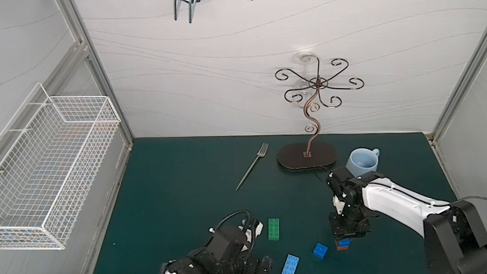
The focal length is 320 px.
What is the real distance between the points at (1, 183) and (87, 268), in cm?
41.7
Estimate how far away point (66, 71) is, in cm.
83.8
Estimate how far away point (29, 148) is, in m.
0.711
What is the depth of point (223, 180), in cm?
109.6
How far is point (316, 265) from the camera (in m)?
0.910
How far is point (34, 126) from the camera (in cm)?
72.3
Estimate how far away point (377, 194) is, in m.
0.662
